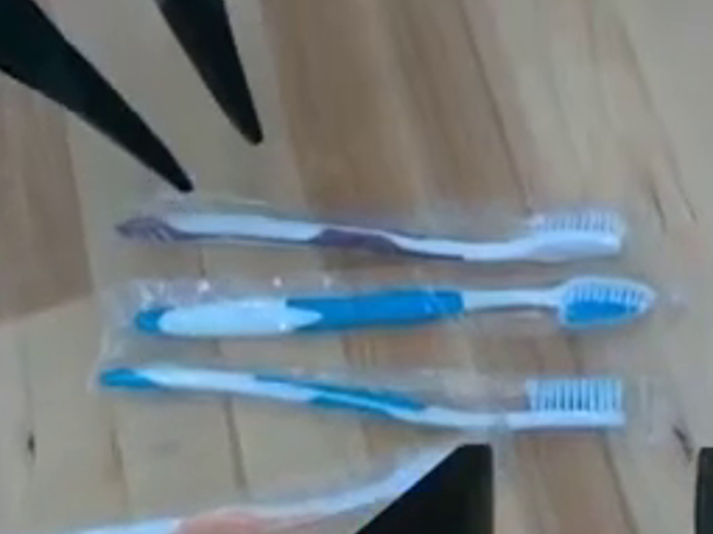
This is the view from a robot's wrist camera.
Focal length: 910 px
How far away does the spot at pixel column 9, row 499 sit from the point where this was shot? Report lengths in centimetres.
34.6 centimetres

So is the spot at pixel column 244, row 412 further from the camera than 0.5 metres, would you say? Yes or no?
no

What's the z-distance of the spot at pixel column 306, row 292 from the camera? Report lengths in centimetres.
33.6 centimetres

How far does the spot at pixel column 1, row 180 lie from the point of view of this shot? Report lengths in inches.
15.4 inches

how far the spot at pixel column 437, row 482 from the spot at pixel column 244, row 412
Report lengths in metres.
0.242 metres

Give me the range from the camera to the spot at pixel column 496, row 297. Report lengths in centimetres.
31.2 centimetres

